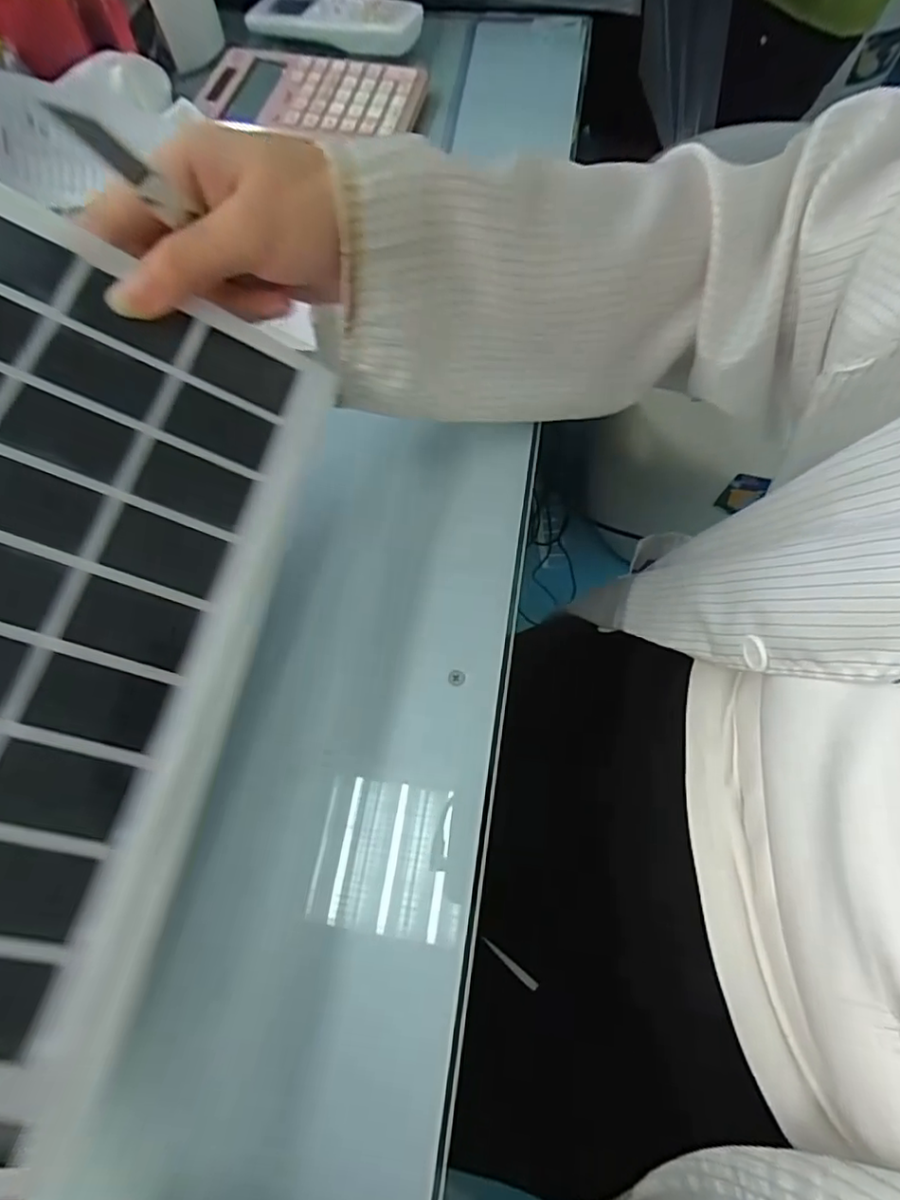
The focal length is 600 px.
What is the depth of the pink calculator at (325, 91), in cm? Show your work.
Endpoints: (204, 84), (422, 109)
Real span ≈ 18.5 cm
Span in pixels = √((422 - 204)² + (109 - 84)²) = 219 px
Depth = focal length × real span / span in pixels = 600 × 18.5 / 219 = 50.7 cm
